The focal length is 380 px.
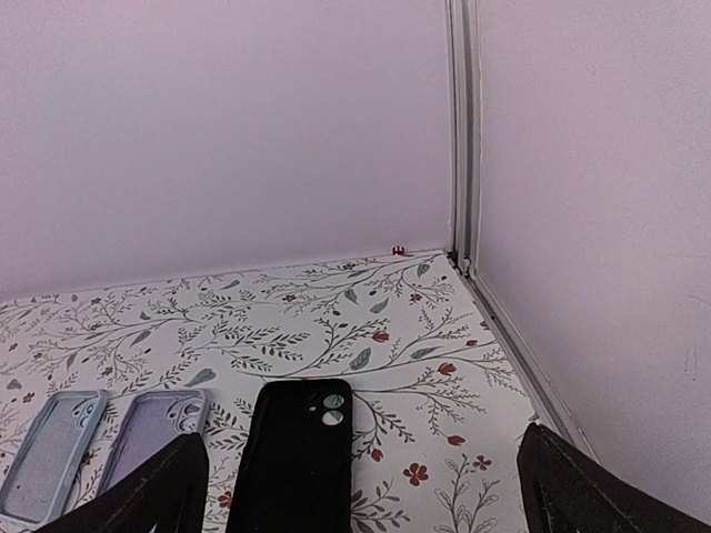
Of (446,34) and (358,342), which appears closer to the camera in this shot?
(358,342)

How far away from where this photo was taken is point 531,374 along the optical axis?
30.6cm

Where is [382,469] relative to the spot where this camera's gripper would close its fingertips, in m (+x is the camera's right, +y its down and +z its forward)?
(0.016, 0.084, 0.134)

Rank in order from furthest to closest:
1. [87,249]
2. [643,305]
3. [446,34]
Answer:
[87,249], [446,34], [643,305]

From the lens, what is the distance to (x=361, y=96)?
43.0 centimetres

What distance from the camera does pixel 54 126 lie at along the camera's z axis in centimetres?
39.0

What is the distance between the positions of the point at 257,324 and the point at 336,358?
4.01 inches

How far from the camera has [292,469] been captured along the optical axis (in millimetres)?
229

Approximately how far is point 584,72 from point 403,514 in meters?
0.320

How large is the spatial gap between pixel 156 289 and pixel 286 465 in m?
0.344

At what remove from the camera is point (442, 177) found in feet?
1.598

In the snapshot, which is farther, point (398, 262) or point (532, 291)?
point (398, 262)

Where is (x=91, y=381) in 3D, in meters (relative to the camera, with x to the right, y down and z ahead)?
(-0.272, 0.119, 0.310)

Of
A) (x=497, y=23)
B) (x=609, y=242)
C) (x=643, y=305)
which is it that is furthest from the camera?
(x=497, y=23)

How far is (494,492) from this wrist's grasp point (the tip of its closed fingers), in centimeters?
16.5

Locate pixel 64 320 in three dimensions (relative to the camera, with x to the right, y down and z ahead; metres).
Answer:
(-0.403, 0.076, 0.412)

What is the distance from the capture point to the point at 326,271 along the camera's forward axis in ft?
1.557

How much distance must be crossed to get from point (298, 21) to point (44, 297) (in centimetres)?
56.9

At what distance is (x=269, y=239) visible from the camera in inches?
19.74

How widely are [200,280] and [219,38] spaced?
0.312 meters

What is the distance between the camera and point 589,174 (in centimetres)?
23.4

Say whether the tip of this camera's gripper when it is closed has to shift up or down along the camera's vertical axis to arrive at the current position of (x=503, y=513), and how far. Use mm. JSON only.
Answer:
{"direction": "down", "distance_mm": 100}

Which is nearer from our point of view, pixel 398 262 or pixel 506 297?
pixel 506 297

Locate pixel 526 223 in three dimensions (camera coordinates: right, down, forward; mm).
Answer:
(167, -41, 347)

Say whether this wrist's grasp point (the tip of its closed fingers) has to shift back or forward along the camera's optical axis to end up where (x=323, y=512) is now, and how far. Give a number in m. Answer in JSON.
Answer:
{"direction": "forward", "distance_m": 0.105}

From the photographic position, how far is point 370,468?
229 mm

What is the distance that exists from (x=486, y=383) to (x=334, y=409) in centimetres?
12.3
